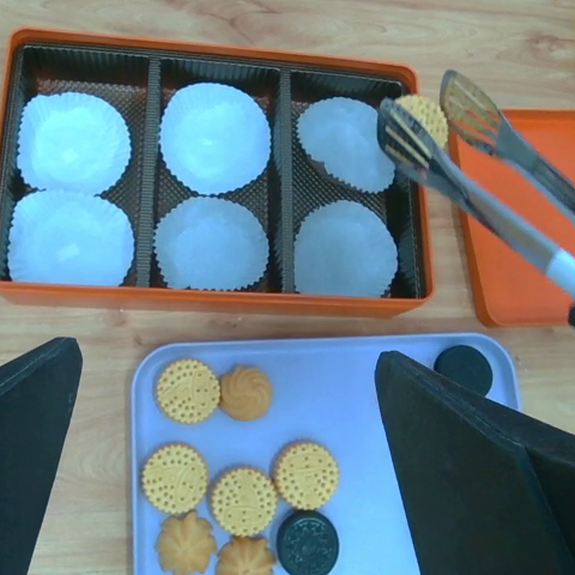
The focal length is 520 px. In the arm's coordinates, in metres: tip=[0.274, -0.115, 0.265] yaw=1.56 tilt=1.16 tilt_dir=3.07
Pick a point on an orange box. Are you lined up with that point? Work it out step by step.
Orange box: pixel (132, 71)
Spot straight below the gripper: (184, 407)
Offset right in the image ≈ -0.054 m
Offset up in the image ≈ 0.260 m
Image right, in the arm's axes = (cos(yaw), sin(yaw)) = (cos(1.56), sin(1.56)) = (0.011, 1.000)
Image up, in the arm's axes = (-sin(yaw), cos(yaw)) = (-1.000, 0.011)
Move = offset right * image right + offset up * image up = -0.054 * (0.011, 1.000) + 0.260 * (-1.000, 0.011) = (-0.261, -0.051) m
New position = tip + move = (0.274, -0.115) + (-0.261, -0.051) = (0.013, -0.166) m
Length of the move = sqrt((-0.261)^2 + (-0.051)^2) = 0.266 m
Lined up (within 0.02 m)? 0.266 >= 0.02, so no
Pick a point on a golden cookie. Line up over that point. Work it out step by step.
Golden cookie: pixel (175, 472)
Spot straight below the gripper: (184, 407)
Offset right in the image ≈ -0.005 m
Offset up in the image ≈ -0.045 m
Image right, in the arm's axes = (cos(yaw), sin(yaw)) = (cos(1.56), sin(1.56)) = (0.011, 1.000)
Image up, in the arm's axes = (-sin(yaw), cos(yaw)) = (-1.000, 0.011)
Move = offset right * image right + offset up * image up = -0.005 * (0.011, 1.000) + (-0.045) * (-1.000, 0.011) = (0.045, -0.005) m
New position = tip + move = (0.274, -0.115) + (0.045, -0.005) = (0.319, -0.120) m
Length of the move = sqrt(0.045^2 + (-0.005)^2) = 0.045 m
Already lined up (within 0.02 m)? 0.045 >= 0.02, so no
